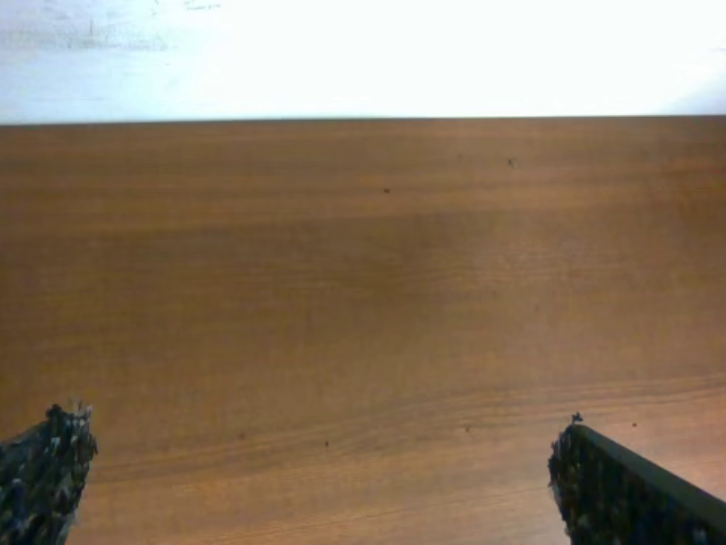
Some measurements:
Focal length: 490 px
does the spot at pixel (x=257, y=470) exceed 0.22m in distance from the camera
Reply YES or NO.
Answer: YES
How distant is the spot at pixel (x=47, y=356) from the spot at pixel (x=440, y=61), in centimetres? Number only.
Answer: 55.0
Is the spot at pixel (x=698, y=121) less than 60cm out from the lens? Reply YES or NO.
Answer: NO
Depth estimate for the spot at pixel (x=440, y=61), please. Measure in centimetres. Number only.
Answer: 59.8
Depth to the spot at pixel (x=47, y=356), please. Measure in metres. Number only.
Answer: 0.478
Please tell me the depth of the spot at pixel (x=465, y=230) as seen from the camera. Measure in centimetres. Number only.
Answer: 64.2
